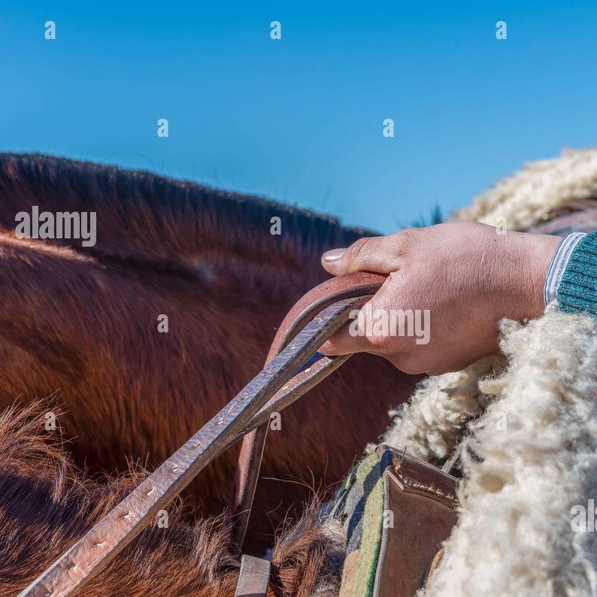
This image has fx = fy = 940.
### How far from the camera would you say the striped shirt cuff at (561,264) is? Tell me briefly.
It's about 675 mm away.

